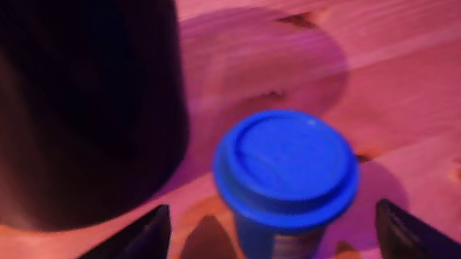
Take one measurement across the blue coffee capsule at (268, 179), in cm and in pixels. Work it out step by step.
Real span ≈ 3.3 cm
Edge pixels: (219, 143), (329, 223)
Span in pixels = √((329 − 219)² + (223 − 143)²) = 136 px
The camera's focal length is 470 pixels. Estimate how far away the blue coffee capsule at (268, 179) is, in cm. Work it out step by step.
Distance = focal length × real span / span in pixels = 470 × 3.3 / 136 = 11.4 cm
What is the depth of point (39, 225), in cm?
14.3
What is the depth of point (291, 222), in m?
0.108
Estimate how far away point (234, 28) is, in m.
0.225
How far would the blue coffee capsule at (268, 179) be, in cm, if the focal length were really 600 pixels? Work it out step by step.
Distance = focal length × real span / span in pixels = 600 × 3.3 / 136 = 14.6 cm
